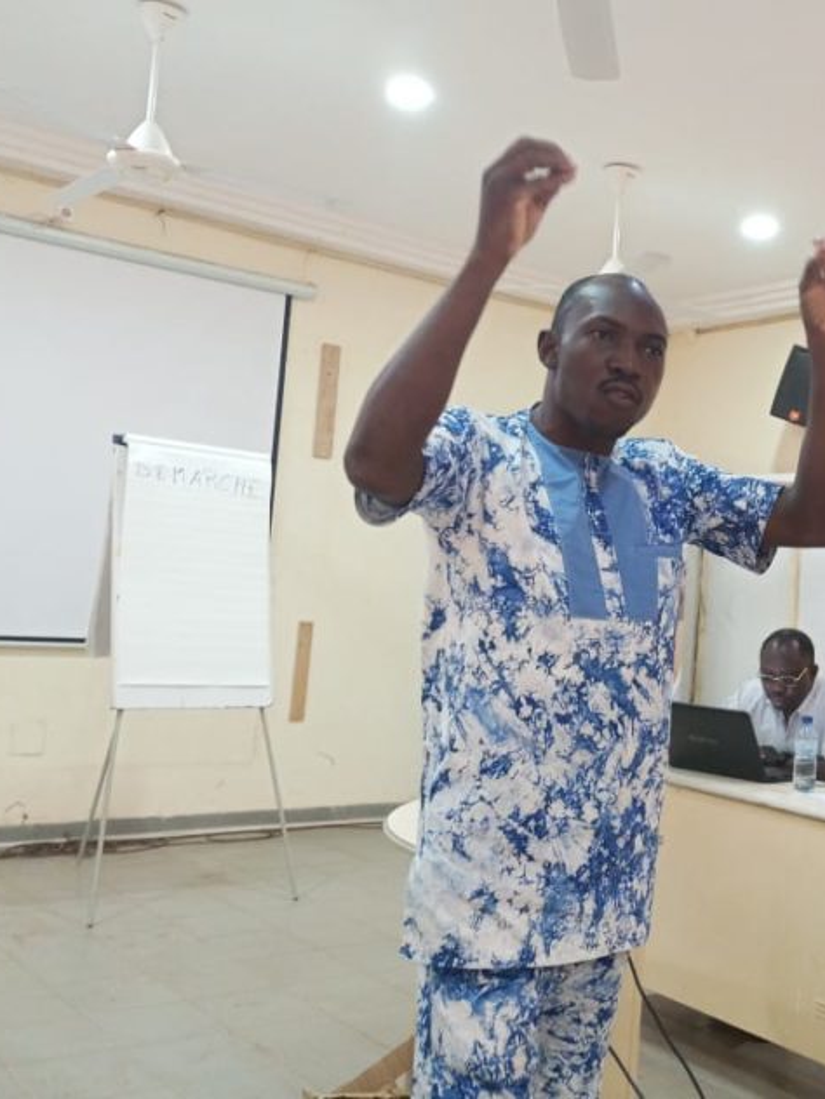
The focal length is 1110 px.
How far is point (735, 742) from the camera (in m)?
3.184
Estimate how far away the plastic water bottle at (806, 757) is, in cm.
306.4
